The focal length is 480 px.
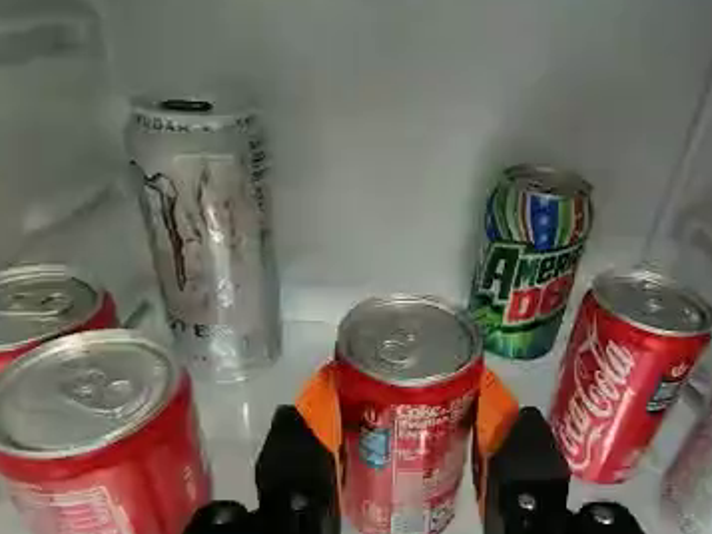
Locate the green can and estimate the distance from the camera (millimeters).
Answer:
(527, 269), 273 millimeters

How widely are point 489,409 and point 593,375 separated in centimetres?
8.7

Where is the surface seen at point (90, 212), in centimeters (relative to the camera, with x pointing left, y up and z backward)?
(15.1, 3.0, -29.6)

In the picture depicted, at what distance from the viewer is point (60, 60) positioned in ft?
0.885

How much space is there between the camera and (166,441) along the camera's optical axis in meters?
0.147

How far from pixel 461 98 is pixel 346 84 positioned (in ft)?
0.231

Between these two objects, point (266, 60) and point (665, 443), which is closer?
point (665, 443)

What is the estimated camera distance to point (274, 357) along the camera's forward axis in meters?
0.309

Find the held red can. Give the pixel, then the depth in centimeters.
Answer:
(407,443), 14.8 centimeters

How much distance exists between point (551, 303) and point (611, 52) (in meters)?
0.152

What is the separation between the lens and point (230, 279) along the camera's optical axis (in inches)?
10.31

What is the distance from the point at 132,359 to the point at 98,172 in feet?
0.588

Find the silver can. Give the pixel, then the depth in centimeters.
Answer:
[214,242], 24.9 centimeters

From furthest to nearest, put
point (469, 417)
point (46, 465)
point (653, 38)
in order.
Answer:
point (653, 38) → point (469, 417) → point (46, 465)

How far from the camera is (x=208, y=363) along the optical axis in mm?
283

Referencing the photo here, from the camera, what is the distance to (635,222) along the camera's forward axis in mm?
322

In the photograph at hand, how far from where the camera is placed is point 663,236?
32.1cm

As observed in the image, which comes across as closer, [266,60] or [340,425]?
[340,425]

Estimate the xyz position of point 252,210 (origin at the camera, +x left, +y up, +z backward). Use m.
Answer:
(0.052, 0.028, -0.254)

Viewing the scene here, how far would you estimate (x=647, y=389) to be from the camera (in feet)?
0.638
